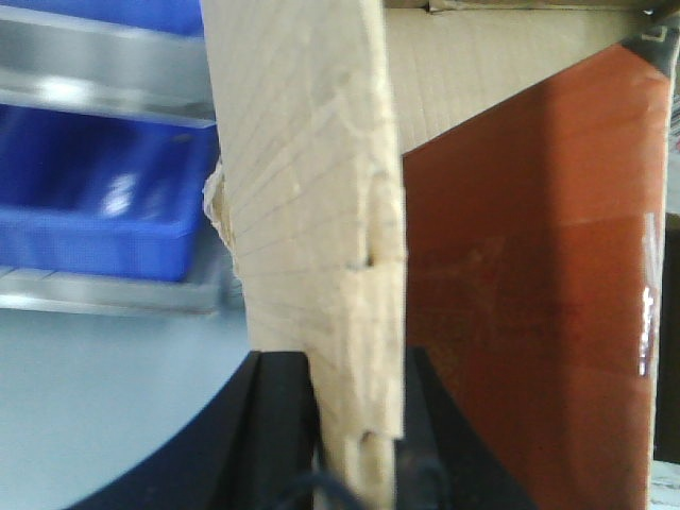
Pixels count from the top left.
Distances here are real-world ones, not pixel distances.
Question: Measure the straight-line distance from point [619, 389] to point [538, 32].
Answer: 28.6 centimeters

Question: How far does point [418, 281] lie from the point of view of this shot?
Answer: 24.6 centimeters

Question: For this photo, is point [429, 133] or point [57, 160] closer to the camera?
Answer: point [429, 133]

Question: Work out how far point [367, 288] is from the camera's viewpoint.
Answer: 8.5 centimeters

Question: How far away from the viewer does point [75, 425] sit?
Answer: 104.2 centimeters

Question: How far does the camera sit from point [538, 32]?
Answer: 34.9 centimeters

